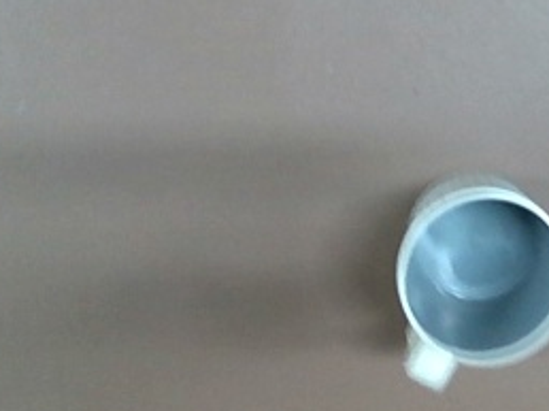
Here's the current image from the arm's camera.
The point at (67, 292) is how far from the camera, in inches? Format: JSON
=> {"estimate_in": 20.4}
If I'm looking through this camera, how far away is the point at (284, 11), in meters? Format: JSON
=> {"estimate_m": 0.461}
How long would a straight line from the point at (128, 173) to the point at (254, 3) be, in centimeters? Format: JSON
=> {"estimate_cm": 12.3}
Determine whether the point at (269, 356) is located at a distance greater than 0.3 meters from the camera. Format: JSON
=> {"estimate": true}
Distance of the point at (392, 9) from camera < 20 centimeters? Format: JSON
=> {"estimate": false}
